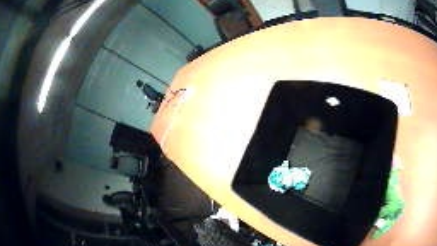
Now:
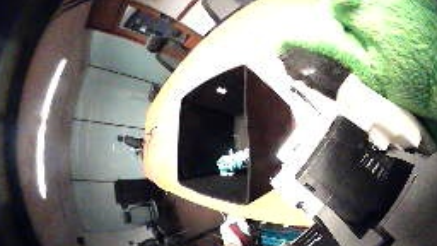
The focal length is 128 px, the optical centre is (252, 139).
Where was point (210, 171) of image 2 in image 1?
[264, 180]
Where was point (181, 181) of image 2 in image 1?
[236, 186]
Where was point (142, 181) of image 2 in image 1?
[143, 134]
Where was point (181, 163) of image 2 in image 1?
[244, 163]
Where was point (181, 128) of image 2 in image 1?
[262, 119]
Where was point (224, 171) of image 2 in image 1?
[276, 185]
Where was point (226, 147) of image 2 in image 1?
[281, 156]
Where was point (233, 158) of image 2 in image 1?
[288, 173]
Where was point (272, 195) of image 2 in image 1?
hidden
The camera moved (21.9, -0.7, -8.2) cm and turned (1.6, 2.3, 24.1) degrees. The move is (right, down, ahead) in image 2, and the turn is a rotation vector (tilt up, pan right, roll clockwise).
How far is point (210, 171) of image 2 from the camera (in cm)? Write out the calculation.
Same point in image 1: (264, 180)
Lens distortion: small
Without the rotation = (264, 180) rotated by (-1.6, -2.3, -24.1) degrees = (276, 176)
Shift in x = 276 - 210 = 66 px
Pixels from centre = 276 - 252 = 24 px
Depth = (focal length * move right - pixels from centre * move ahead) / shift = (128 * 21.9 - 24 * (-8.2)) / 66 = (2803.2 - (-196.8)) / 66 = 3000 / 66 = 45.5 cm
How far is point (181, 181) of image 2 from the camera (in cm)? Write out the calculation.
Same point in image 1: (236, 186)
Lens distortion: too large to triangulate
Estimated depth ≈ 35.4 cm
